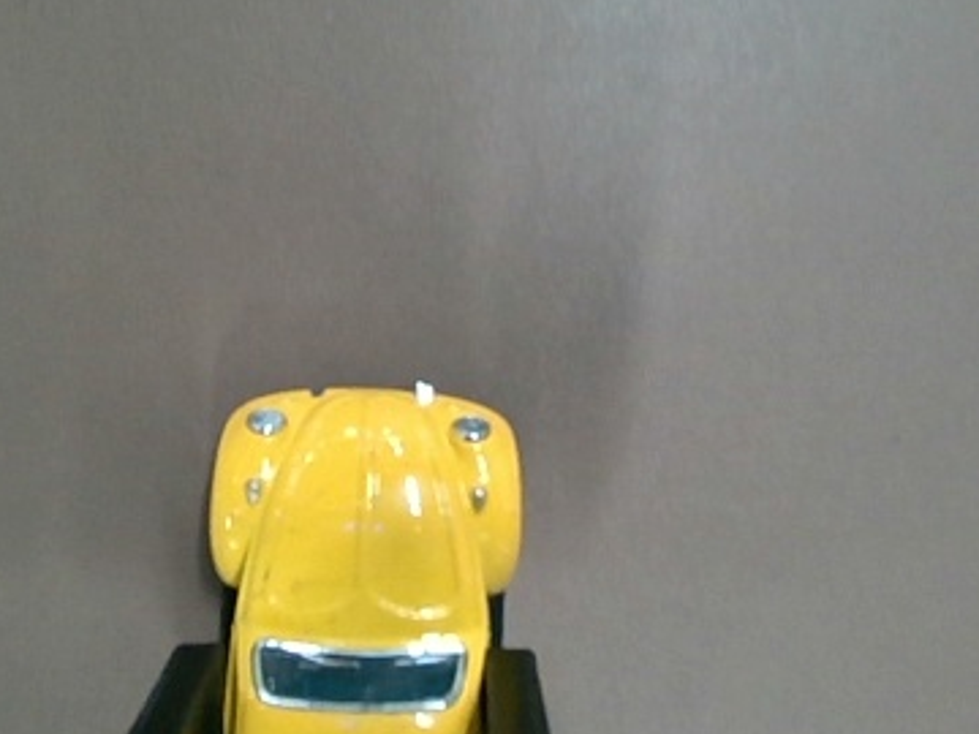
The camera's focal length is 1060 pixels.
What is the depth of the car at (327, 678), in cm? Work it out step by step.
Physical span: about 3.5 cm
Edges: (227, 677), (482, 680)
Span in pixels = sqrt((482 - 227)^2 + (680 - 677)^2) = 255 px
Depth = focal length * physical span / span in pixels = 1060 * 3.5 / 255 = 14.5 cm
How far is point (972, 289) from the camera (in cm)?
17.8
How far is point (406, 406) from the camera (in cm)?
16.0
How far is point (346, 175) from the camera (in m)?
0.175
